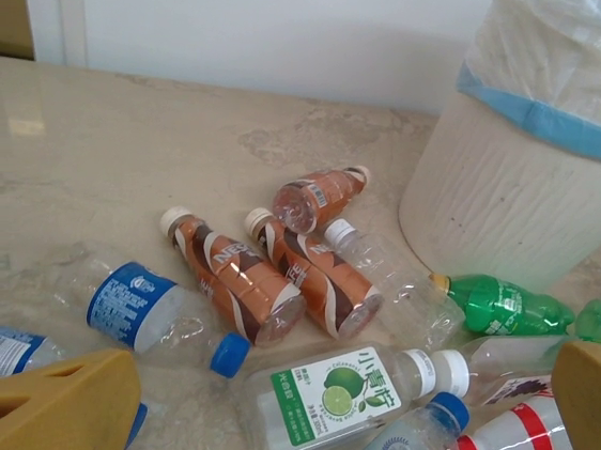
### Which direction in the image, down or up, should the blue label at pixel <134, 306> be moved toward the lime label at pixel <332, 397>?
Down

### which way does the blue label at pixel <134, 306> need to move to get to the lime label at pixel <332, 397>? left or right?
Right

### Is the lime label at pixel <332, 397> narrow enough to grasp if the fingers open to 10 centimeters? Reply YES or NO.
YES

